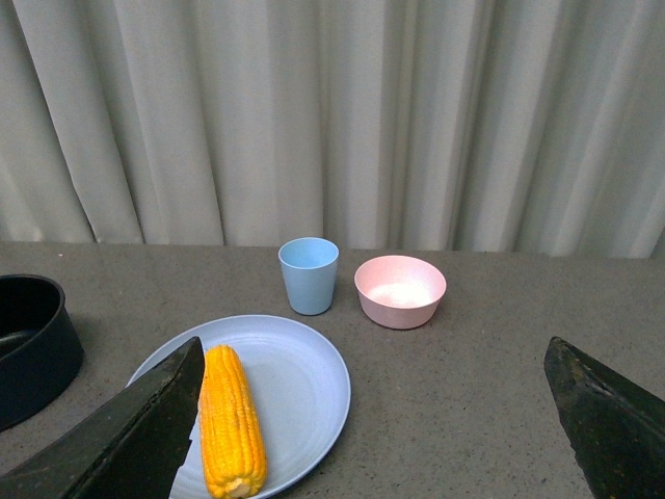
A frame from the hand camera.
**In gripper-forward terms, how far away is the corn at (232, 442) from the tips? Round it.**
0.14 meters

**does the gripper need to shift left to line up with the corn at (232, 442)
True or false?**
true

**on the wrist cam picture how far up or down is the corn at (232, 442) from where the fingers aim
Round it.**
down 0.23 meters

